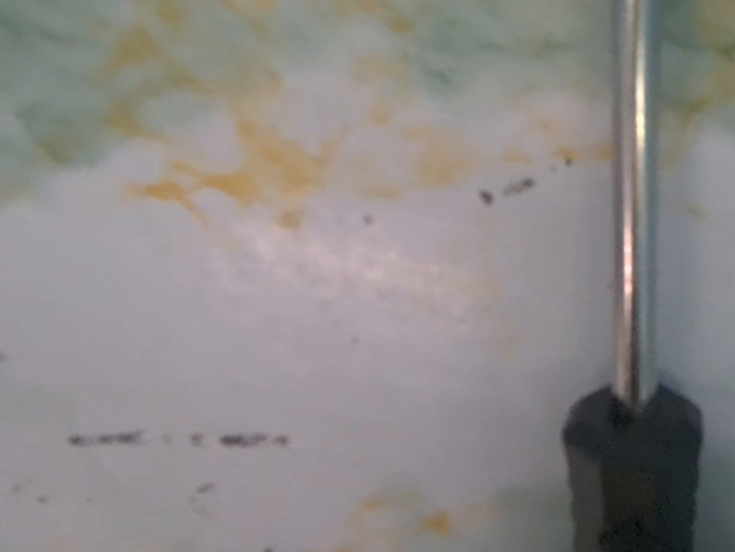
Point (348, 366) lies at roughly 9.5 cm from the camera.
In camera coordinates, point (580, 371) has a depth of 8.4 cm.
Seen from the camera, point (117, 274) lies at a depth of 10.1 cm.
